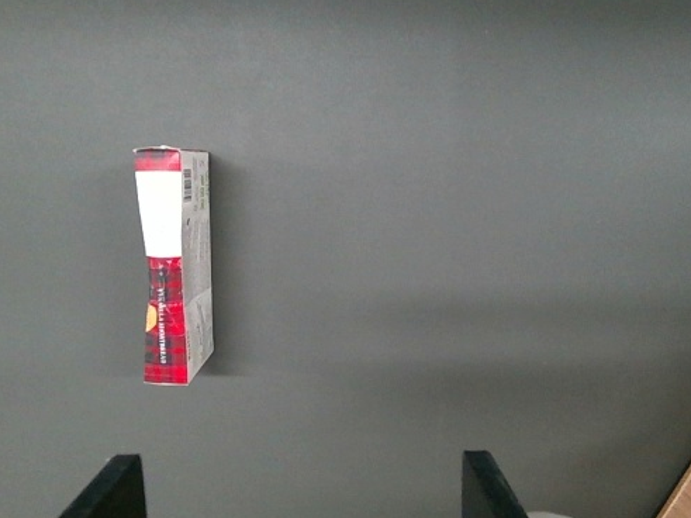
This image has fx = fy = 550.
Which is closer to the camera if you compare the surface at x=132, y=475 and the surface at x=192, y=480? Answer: Between the surface at x=132, y=475 and the surface at x=192, y=480, the one closer to the camera is the surface at x=132, y=475.
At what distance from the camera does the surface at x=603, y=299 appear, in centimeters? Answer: The z-distance from the camera to the surface at x=603, y=299 is 55.7 cm.
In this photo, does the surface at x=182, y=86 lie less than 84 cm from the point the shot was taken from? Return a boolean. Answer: True
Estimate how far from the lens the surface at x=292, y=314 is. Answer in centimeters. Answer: The camera is separated from the surface at x=292, y=314 by 55.8 cm.
